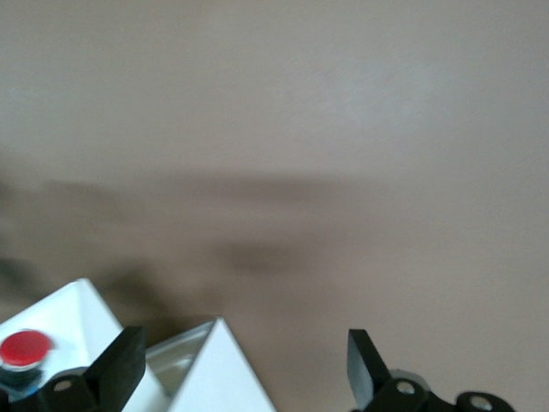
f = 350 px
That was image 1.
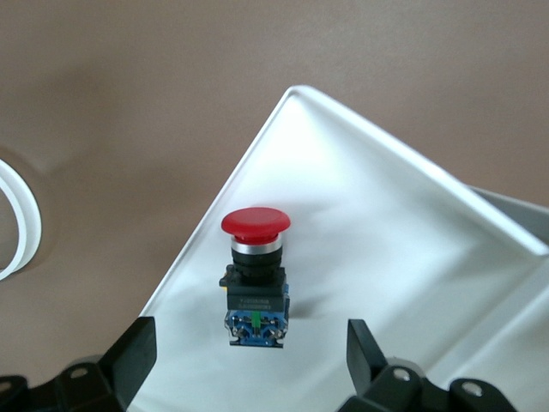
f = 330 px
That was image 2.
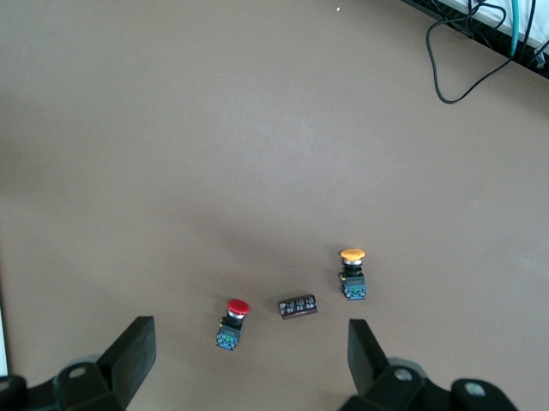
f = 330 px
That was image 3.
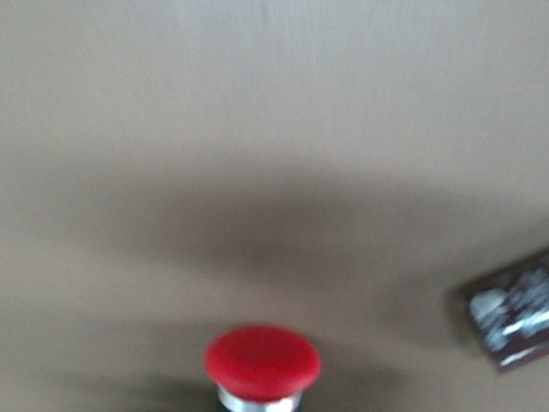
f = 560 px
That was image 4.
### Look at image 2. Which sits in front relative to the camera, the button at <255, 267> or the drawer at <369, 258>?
I'd say the button.

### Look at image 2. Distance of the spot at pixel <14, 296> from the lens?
41.3 cm, roughly.

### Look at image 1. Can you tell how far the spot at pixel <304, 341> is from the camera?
Maybe 46.2 cm.

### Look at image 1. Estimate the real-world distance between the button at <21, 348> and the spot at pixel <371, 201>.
Roughly 37.7 cm.

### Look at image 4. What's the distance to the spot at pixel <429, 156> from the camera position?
18.5 cm or so.

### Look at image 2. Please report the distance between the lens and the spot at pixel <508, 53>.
It's roughly 30.8 cm from the lens.

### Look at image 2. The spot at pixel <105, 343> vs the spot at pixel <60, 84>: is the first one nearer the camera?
No.

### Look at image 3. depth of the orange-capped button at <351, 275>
Roughly 54.5 cm.

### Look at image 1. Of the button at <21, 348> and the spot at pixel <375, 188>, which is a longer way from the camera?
The spot at pixel <375, 188> is further away.

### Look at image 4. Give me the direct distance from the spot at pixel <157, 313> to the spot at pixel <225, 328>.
About 2.5 cm, straight-line.

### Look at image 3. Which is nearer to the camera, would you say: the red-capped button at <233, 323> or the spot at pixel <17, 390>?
Going with the spot at pixel <17, 390>.

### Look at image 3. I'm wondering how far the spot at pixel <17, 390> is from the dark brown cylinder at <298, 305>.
Somewhere around 47.9 cm.

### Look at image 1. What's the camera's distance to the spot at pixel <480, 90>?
Looks like 38.0 cm.

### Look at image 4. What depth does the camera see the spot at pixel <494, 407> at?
It's about 20.1 cm away.

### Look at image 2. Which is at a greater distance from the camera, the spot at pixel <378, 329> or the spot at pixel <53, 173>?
The spot at pixel <53, 173>, by depth.

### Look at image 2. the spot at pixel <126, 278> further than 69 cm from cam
No.

